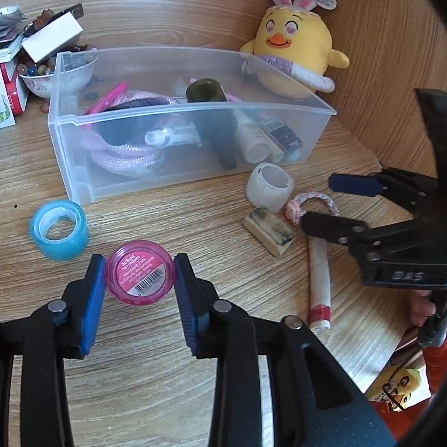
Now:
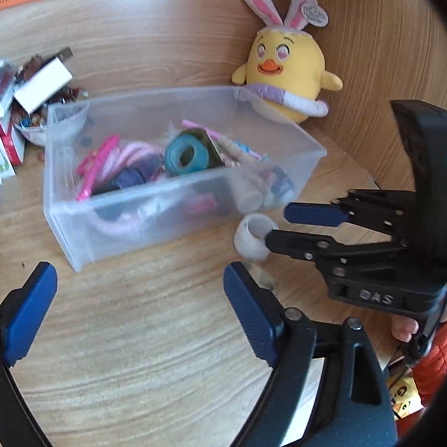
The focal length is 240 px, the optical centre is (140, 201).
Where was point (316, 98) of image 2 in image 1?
[324, 74]
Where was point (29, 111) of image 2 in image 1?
[36, 61]
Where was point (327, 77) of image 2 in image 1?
[334, 55]
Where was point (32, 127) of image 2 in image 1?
[38, 76]
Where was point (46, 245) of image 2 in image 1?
[42, 186]
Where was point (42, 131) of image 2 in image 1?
[48, 79]
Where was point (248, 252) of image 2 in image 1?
[262, 199]
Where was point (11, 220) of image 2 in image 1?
[7, 164]
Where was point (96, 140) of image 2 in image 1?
[102, 92]
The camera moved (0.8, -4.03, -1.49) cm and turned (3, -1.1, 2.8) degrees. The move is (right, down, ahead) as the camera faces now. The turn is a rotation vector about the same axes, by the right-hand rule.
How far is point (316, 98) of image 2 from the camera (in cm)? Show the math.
Match in image 1: (324, 74)
Lens distortion: too large to triangulate
Depth ≈ 28.7 cm
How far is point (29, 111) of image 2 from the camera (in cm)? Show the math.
Match in image 1: (36, 61)
Lens distortion: too large to triangulate
Depth ≈ 26.0 cm
